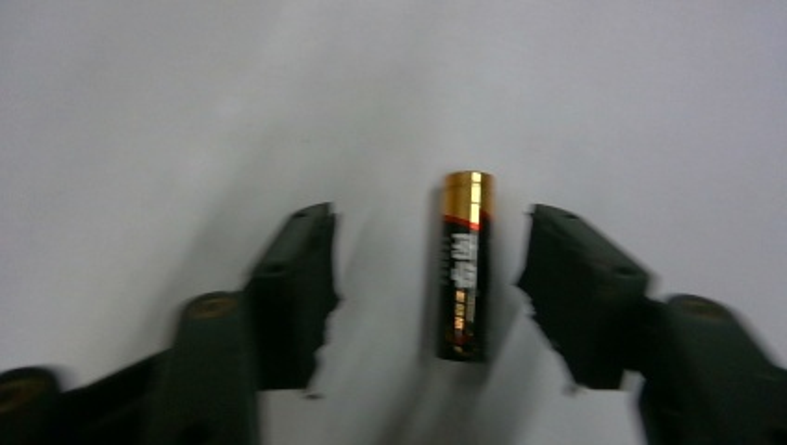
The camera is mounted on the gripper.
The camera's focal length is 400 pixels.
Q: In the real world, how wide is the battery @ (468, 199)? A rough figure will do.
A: Somewhere near 12 mm.
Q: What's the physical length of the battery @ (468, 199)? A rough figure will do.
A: It's about 49 mm long.
